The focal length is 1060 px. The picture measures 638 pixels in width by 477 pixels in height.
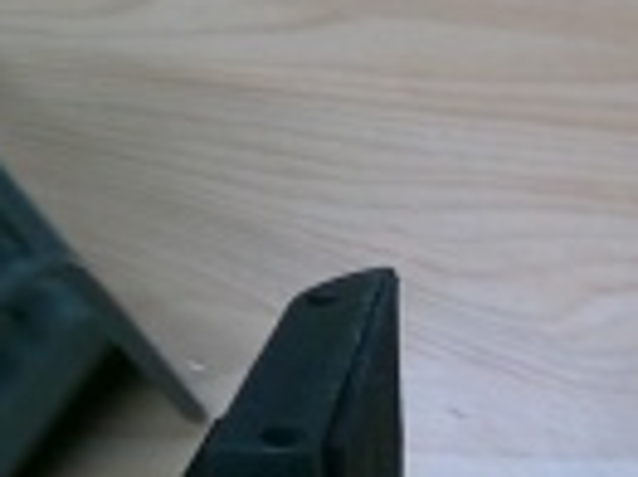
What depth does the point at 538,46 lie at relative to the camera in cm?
26.3

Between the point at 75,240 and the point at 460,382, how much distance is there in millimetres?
111

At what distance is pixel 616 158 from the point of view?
23.3 centimetres

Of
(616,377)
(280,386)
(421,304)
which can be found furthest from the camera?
(421,304)

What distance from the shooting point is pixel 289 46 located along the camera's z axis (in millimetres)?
293

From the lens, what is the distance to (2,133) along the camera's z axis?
30.9 centimetres

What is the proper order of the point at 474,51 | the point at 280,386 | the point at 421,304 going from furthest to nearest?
the point at 474,51, the point at 421,304, the point at 280,386

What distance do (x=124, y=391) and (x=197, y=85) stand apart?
0.310 ft

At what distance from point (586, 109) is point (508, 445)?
8.8 centimetres

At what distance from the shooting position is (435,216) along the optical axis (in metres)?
0.24

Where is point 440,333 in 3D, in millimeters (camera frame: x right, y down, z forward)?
(26, 20, 219)

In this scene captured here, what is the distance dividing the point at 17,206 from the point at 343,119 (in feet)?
0.29

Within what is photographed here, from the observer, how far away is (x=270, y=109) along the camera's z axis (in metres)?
0.28

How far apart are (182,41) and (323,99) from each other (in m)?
0.06

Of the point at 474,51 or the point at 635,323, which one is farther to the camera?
the point at 474,51

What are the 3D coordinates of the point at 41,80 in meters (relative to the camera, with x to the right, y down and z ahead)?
(-0.076, -0.044, 0.320)

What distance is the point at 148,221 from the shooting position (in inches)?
10.58

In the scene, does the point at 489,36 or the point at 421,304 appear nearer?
the point at 421,304

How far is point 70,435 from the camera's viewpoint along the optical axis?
23.5 cm

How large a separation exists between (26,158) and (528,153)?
0.446 feet

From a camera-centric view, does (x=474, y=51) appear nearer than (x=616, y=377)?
No

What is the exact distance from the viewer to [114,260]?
26.5cm

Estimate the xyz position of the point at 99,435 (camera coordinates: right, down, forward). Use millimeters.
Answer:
(-45, 42, 233)
